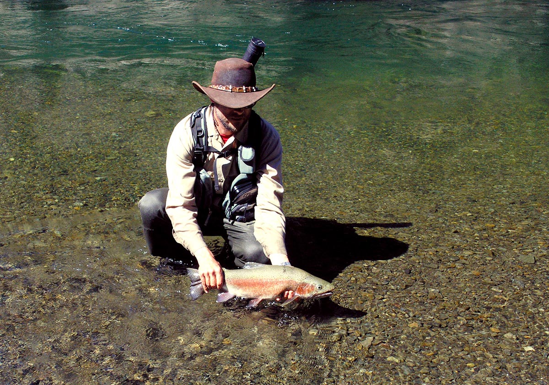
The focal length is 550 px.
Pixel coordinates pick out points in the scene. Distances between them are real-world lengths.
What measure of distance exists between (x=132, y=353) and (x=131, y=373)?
18cm

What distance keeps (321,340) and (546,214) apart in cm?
273

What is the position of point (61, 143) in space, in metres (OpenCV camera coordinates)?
(-2.47, -0.56, 6.35)

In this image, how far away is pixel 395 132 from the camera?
706 cm

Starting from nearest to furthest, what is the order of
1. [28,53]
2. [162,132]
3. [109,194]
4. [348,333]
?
[348,333] → [109,194] → [162,132] → [28,53]

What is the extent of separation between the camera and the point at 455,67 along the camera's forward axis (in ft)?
34.2

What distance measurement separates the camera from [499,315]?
3.65m

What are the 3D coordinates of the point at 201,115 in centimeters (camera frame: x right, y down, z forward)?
(-49, -52, 368)

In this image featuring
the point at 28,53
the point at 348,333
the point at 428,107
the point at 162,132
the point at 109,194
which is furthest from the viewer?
the point at 28,53

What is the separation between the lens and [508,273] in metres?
4.10

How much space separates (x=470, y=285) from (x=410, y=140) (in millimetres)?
3116

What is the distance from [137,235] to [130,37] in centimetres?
892

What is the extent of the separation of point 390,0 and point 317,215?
50.7 feet

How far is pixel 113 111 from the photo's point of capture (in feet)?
24.5

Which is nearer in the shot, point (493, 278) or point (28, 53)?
point (493, 278)

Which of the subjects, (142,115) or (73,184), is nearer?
(73,184)

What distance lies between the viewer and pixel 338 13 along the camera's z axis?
52.9 feet

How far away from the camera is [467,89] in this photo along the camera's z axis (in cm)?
896

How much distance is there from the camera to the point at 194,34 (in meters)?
12.9

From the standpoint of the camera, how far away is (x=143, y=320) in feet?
11.7

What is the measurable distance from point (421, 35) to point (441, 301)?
11.0 meters

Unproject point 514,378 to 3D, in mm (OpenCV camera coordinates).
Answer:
(1362, 1055, 3105)
